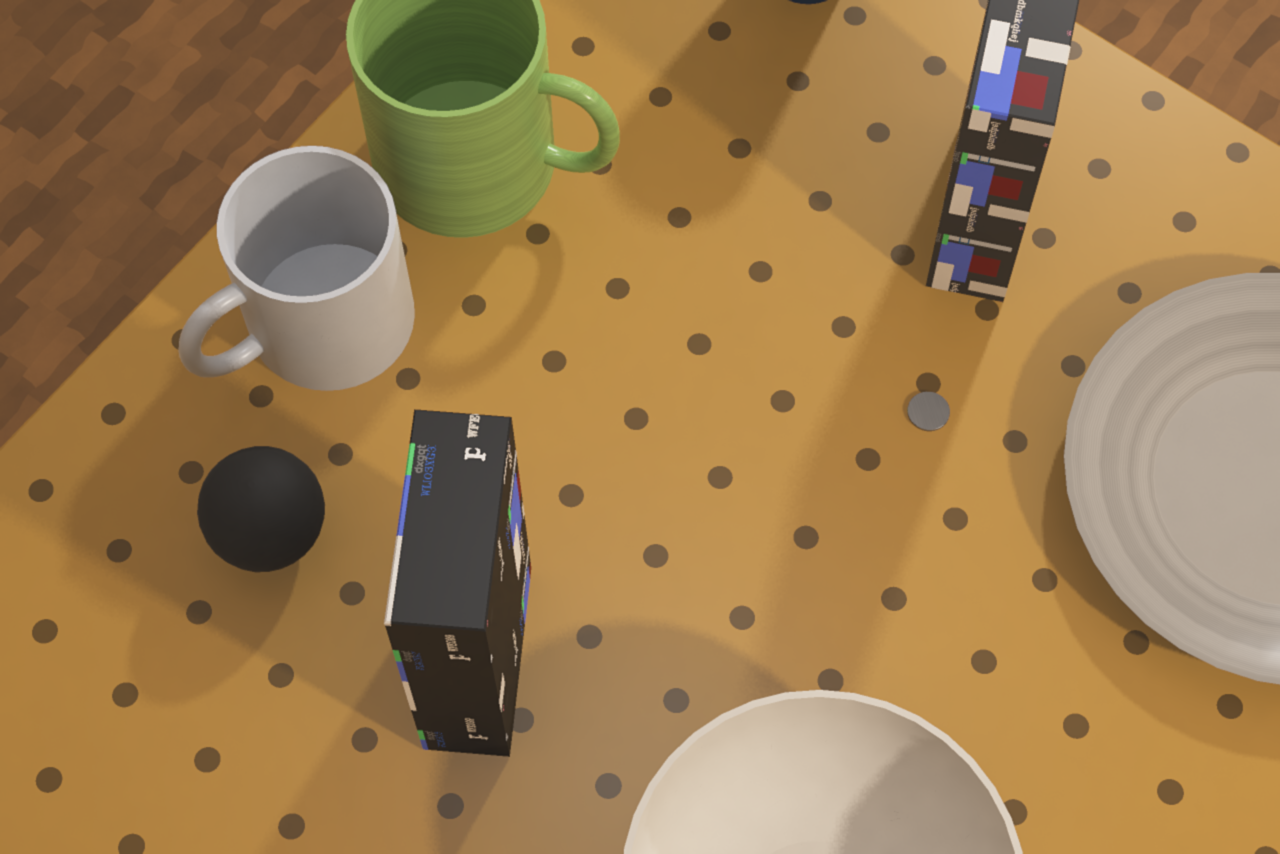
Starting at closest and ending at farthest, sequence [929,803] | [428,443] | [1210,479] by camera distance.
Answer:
[428,443] < [929,803] < [1210,479]

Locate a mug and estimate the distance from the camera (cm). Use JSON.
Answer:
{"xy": [309, 250], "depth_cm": 114.5}

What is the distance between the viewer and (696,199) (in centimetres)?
116.0

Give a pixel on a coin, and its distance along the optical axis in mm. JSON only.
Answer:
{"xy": [928, 411], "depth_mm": 1110}

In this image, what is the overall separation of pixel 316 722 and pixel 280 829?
0.050 metres

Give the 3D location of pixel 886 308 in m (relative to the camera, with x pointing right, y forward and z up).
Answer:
(0.118, 1.135, 0.057)

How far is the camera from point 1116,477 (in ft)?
3.562

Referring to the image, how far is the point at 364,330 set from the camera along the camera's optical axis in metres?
1.077

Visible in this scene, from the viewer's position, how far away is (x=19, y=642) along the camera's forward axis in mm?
1068

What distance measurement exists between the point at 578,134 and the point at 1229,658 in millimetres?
404

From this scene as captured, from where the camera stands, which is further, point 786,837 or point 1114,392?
point 1114,392

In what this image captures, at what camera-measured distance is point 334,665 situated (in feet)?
3.485

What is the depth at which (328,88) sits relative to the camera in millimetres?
2032

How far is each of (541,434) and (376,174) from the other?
0.145 m

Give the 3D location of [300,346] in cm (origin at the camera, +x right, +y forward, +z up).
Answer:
(-15.4, 107.7, 3.7)

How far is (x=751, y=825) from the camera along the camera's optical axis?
102.3 cm

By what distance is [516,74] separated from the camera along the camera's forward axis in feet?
3.812

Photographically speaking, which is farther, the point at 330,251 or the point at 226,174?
the point at 226,174
